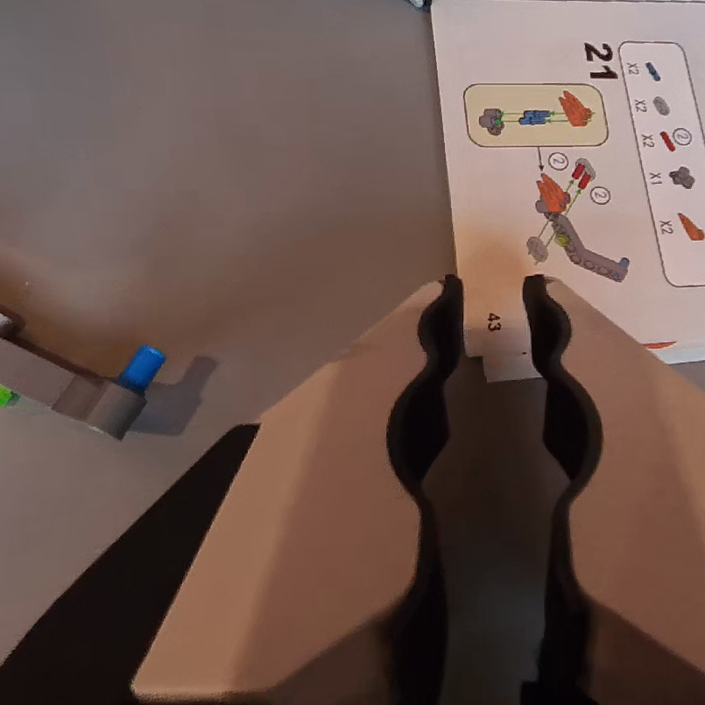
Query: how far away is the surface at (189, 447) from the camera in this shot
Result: Its depth is about 15.2 centimeters.
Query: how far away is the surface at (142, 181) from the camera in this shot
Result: Its depth is about 17.1 centimeters.
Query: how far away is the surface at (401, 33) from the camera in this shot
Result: Its depth is about 18.0 centimeters.
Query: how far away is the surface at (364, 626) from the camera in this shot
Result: Its depth is about 7.0 centimeters.
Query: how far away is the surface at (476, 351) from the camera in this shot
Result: Its depth is about 15.3 centimeters.
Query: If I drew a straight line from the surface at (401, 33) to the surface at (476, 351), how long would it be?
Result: Estimated: 8.6 centimeters.
